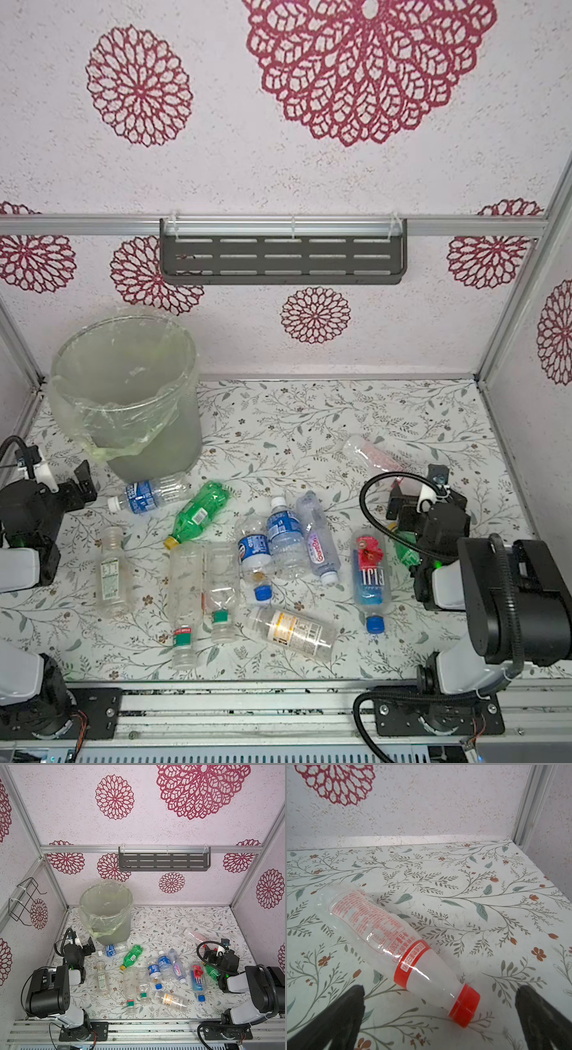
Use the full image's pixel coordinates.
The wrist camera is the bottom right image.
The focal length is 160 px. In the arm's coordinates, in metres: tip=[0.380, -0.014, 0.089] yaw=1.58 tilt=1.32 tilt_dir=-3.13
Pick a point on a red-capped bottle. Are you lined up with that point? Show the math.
Red-capped bottle: at (407, 953)
Where the gripper would land if lowered vertically: (444, 1033)
Offset right in the picture ≈ -0.034 m
Offset up in the picture ≈ 0.047 m
Picture right, in the arm's axes = (cos(yaw), sin(yaw)) = (cos(1.58), sin(1.58)) = (-0.009, 1.000)
Picture up, in the arm's axes = (-sin(yaw), cos(yaw)) = (-1.000, -0.009)
Move = offset right × picture right + offset up × picture up = -0.034 × (-0.009, 1.000) + 0.047 × (-1.000, -0.009) = (-0.047, -0.034) m
Goal = tip + move = (0.380, -0.014) + (-0.047, -0.034) = (0.333, -0.048) m
Distance to move = √((-0.047)² + (-0.034)²) = 0.058 m
Lined up (within 0.02 m)? 0.058 ≥ 0.02, so no
